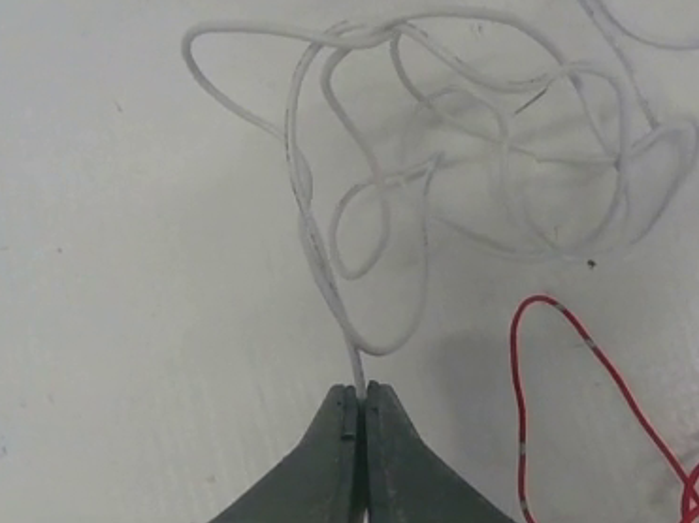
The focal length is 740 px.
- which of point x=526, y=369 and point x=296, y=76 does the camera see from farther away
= point x=296, y=76
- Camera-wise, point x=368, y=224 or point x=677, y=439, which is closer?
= point x=677, y=439
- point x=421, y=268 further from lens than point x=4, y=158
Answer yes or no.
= No
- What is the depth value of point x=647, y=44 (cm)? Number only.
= 18.9
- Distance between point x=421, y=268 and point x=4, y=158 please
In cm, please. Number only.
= 15.5
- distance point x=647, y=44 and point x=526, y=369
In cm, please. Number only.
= 8.9
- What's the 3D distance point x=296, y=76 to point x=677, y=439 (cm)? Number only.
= 14.6
